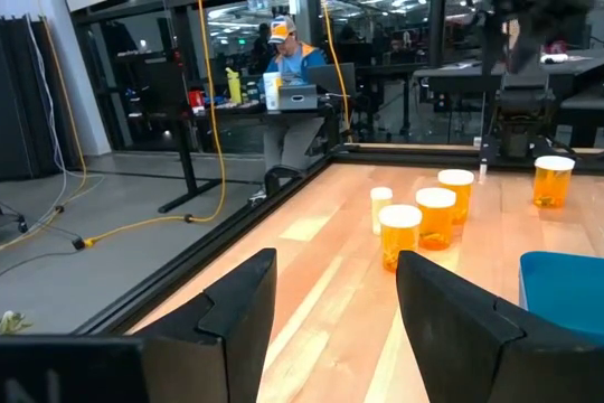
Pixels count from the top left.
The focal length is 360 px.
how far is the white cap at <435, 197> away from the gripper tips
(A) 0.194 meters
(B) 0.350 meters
(B) 0.350 meters
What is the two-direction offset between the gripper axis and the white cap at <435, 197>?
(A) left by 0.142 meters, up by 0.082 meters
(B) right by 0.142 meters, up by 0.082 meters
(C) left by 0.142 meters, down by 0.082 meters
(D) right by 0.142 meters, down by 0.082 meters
(D) right by 0.142 meters, down by 0.082 meters
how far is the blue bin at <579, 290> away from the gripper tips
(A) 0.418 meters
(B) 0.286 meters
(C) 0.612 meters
(B) 0.286 meters
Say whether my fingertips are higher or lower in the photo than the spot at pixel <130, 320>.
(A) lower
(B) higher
(B) higher
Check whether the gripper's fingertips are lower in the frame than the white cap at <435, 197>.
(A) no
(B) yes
(B) yes
